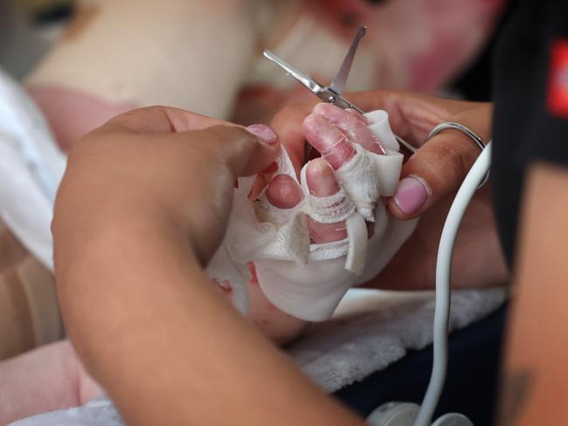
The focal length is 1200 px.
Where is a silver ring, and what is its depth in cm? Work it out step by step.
Position in the image: (464, 132)
Edges: (439, 123), (488, 172)
Apparent span = √((488 − 439)² + (172 − 123)²) = 69 px
Real span ≈ 2.8 cm
Distance = focal length × real span / apparent span = 1200 × 2.8 / 69 = 48.7 cm
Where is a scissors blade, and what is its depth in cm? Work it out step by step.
Position in the image: (347, 62)
Edges: (335, 91), (363, 25)
Apparent span = √((363 − 335)² + (91 − 25)²) = 72 px
Real span ≈ 2.9 cm
Distance = focal length × real span / apparent span = 1200 × 2.9 / 72 = 48.3 cm
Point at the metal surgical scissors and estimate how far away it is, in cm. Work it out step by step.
Position in the image: (335, 83)
Edges: (264, 51), (414, 147)
Apparent span = √((414 − 264)² + (147 − 51)²) = 178 px
Real span ≈ 7.3 cm
Distance = focal length × real span / apparent span = 1200 × 7.3 / 178 = 49.2 cm
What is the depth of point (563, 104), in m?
0.338
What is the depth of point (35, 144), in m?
0.660
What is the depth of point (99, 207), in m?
0.376
